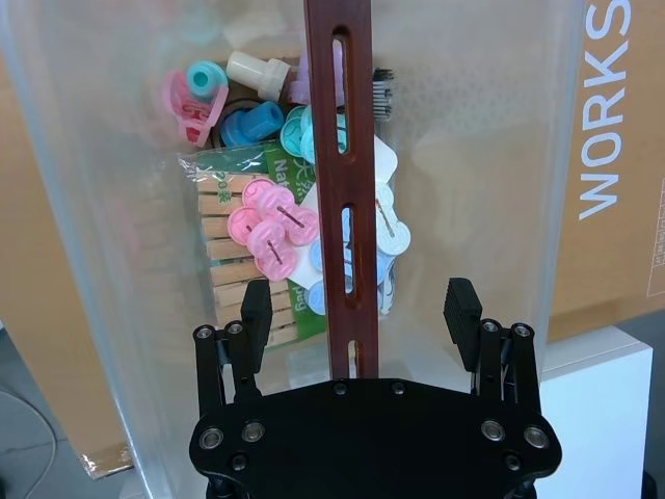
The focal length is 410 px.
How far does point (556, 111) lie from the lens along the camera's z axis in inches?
13.03

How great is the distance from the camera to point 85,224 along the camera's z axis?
291 millimetres

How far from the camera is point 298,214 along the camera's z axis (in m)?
0.260

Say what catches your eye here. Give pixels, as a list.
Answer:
- handle [339, 126]

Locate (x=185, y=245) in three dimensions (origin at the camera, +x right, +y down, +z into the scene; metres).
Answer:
(-0.110, -0.003, 0.308)

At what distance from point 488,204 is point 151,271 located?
28.0cm

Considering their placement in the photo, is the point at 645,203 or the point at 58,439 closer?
the point at 645,203

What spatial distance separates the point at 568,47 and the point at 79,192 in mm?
383

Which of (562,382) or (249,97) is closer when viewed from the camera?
(249,97)

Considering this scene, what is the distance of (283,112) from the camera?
27.0 cm

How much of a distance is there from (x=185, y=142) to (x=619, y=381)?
448 mm

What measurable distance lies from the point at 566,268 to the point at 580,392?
121 mm

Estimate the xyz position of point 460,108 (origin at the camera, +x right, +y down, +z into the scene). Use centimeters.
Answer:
(10.2, -11.0, 31.6)

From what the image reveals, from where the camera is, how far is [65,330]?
0.311 m

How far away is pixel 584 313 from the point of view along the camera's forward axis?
406 millimetres

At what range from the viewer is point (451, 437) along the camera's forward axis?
0.106m

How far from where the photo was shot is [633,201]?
373 millimetres

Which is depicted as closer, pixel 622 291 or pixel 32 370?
pixel 32 370
